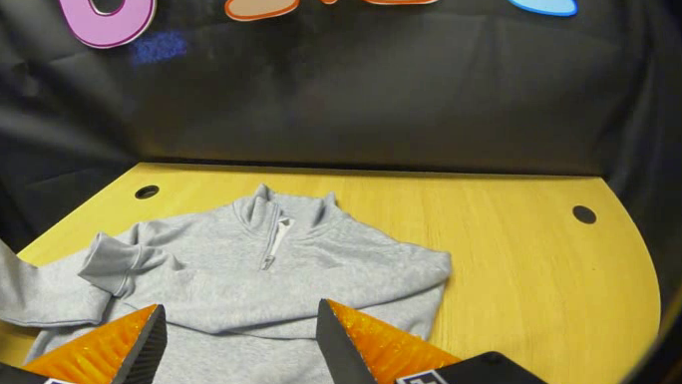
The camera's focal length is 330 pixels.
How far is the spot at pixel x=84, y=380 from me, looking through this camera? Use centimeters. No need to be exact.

6

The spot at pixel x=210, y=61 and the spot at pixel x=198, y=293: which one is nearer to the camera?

spot at pixel x=198, y=293

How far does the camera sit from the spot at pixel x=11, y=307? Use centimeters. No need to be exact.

22

